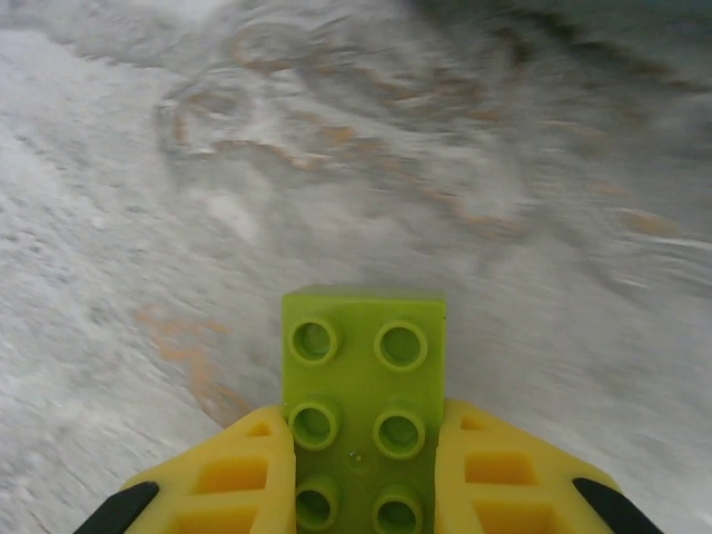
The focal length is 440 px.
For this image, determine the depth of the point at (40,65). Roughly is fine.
13 cm.
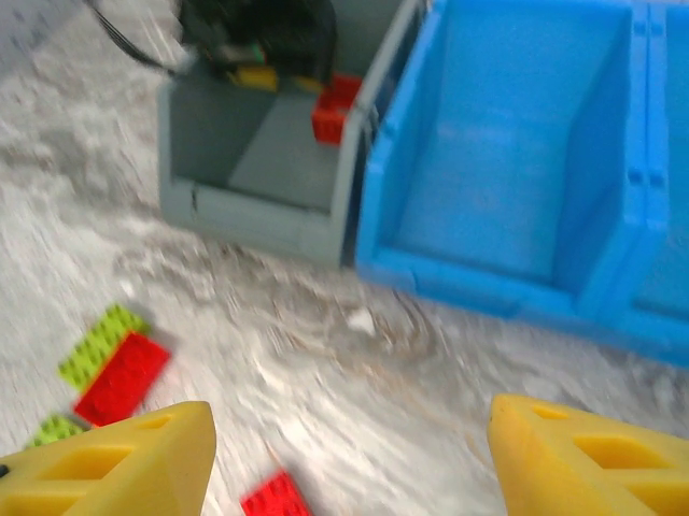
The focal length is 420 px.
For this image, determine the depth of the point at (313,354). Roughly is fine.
31 cm.
